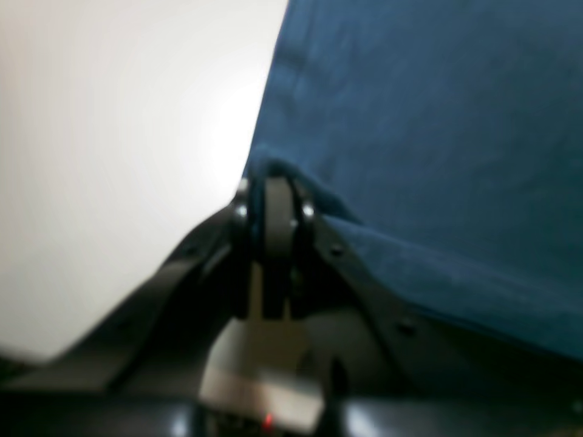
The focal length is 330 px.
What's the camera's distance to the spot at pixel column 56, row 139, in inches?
I'd say 7.2 inches.
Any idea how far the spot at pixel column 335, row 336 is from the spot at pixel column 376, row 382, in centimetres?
Around 2.1 centimetres, point to point.
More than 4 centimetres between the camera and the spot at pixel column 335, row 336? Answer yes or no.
Yes.
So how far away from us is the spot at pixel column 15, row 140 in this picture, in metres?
The depth is 0.180 metres.
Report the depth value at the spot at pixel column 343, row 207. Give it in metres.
Its depth is about 0.164 metres.
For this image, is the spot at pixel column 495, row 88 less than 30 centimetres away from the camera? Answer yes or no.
Yes.
